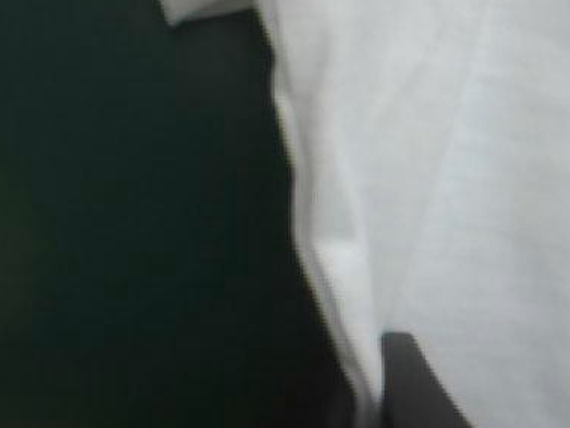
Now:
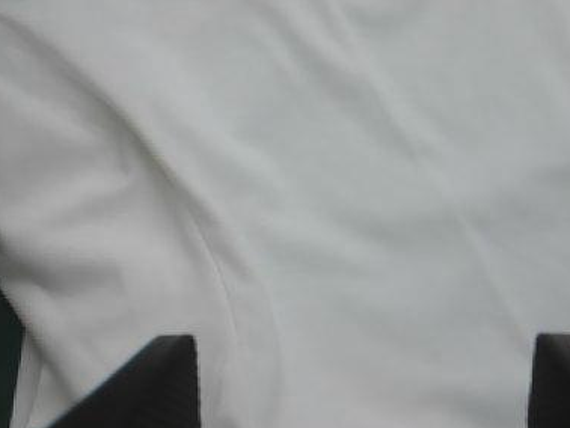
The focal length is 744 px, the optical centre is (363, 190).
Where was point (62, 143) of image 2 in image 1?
out of view
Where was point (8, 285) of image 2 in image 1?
out of view
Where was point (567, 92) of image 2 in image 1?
out of view
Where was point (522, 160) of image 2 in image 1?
out of view
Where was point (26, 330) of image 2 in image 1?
out of view
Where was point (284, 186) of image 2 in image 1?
out of view
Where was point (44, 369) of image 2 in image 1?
out of view
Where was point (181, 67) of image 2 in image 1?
out of view
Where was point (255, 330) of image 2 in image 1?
out of view
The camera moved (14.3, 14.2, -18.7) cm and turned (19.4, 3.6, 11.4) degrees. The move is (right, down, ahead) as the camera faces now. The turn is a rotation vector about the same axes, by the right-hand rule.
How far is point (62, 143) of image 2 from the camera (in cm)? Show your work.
In image 1: out of view, so can't triangulate
Depth ≈ 27.1 cm
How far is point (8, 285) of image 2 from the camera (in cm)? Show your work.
In image 1: out of view, so can't triangulate
Depth ≈ 26.4 cm
